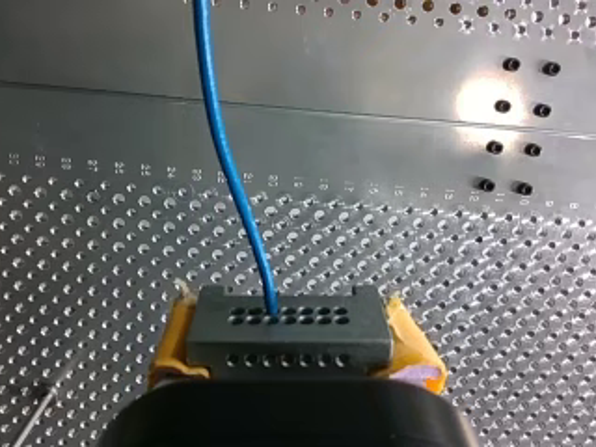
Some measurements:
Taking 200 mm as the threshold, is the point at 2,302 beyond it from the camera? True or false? True.
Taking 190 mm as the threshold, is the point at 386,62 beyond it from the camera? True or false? True.
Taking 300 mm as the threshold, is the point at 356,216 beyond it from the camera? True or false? True.
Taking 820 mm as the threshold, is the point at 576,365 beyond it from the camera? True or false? False.
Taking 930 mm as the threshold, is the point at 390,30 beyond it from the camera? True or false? False.
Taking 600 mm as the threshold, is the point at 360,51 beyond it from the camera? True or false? False.
